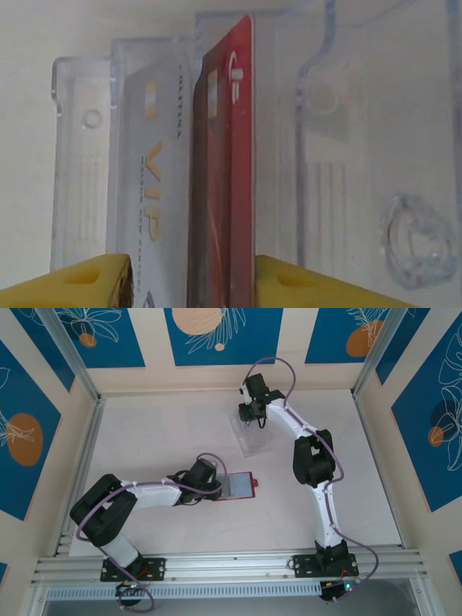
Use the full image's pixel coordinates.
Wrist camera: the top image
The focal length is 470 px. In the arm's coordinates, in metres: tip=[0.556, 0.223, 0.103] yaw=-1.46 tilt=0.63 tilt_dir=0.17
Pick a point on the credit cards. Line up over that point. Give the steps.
Credit cards: pixel (224, 180)
Going straight down, the gripper lands at: (196, 232)
Error right in the image ≈ 0.007 m
Error up in the image ≈ 0.019 m
Image right, in the arm's axes = (cos(yaw), sin(yaw)) = (cos(-1.46), sin(-1.46)) = (0.111, -0.994)
Image up, in the arm's axes = (-sin(yaw), cos(yaw)) = (0.994, 0.111)
Move = error right × image right + error up × image up = 0.007 × (0.111, -0.994) + 0.019 × (0.994, 0.111) = (0.020, -0.005) m
Goal = tip + move = (0.556, 0.223) + (0.020, -0.005) = (0.576, 0.218) m
Distance to move = √(0.020² + (-0.005)²) = 0.021 m
Lined up to begin with (within 0.02 m)? 0.021 ≥ 0.02, so no
